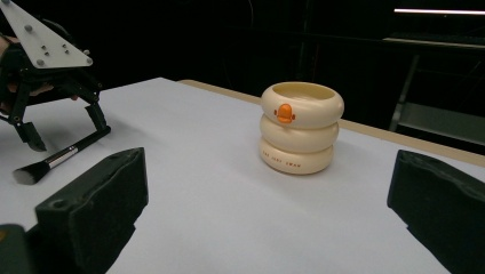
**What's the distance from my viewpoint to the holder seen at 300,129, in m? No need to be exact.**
about 0.28 m

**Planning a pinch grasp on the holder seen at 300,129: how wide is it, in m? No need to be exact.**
about 0.09 m

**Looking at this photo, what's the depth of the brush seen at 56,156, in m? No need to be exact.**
about 0.32 m

